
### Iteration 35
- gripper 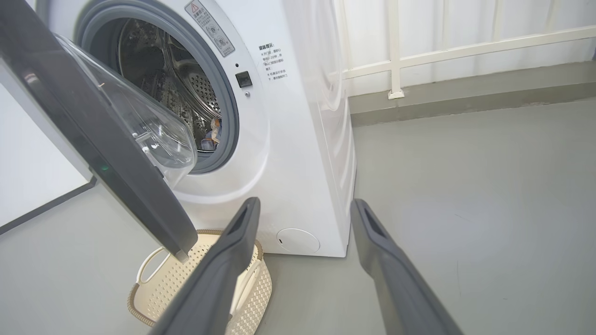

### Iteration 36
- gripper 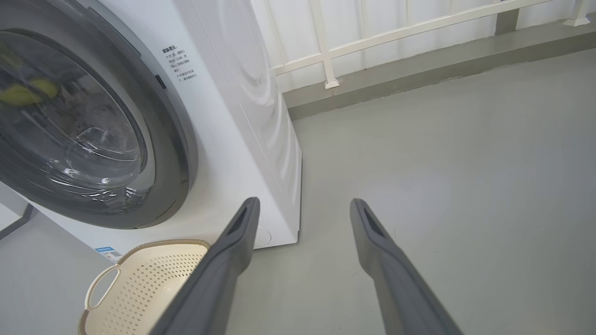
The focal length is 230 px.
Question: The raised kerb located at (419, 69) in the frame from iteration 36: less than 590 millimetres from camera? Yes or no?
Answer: No

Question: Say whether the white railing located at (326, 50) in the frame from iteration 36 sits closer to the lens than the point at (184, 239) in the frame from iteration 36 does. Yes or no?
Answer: No

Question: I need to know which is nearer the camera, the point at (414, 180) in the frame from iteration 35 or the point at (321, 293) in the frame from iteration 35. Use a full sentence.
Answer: Measured from the camera, the closer of the point at (414, 180) in the frame from iteration 35 and the point at (321, 293) in the frame from iteration 35 is the point at (321, 293) in the frame from iteration 35.

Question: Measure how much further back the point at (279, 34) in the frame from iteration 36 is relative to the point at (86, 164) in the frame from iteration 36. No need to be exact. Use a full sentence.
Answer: From the camera, the point at (279, 34) in the frame from iteration 36 is more distant than the point at (86, 164) in the frame from iteration 36 by 614 millimetres.

